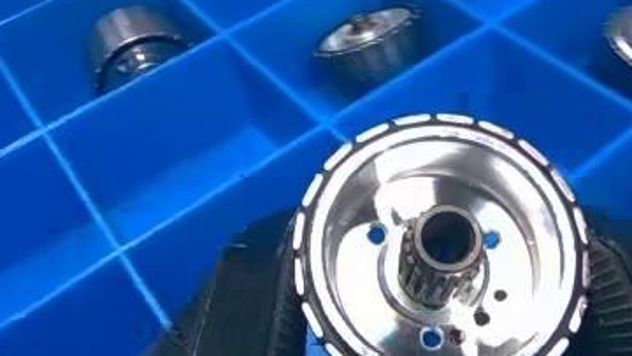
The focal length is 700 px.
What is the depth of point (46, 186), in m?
0.178
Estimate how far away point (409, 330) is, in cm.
8.4
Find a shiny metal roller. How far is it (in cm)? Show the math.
Location: (439, 244)
Edge pixels: (295, 261), (587, 261)
Span in the image = 587 − 295 = 292 px
Real span ≈ 3.5 cm
Distance from the camera = focal length × real span / span in the image = 700 × 3.5 / 292 = 8.4 cm
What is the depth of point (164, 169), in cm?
20.0
